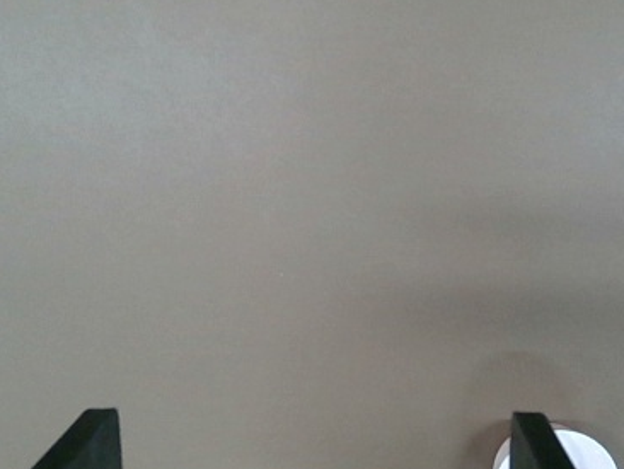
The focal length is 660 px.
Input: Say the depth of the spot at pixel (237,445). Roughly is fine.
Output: approx. 65 cm
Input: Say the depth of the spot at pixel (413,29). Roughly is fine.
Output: approx. 60 cm
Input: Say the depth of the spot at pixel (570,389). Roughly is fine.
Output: approx. 64 cm
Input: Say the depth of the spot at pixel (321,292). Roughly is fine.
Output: approx. 63 cm
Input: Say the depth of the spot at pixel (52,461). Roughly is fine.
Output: approx. 13 cm
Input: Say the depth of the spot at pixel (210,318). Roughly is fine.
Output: approx. 64 cm
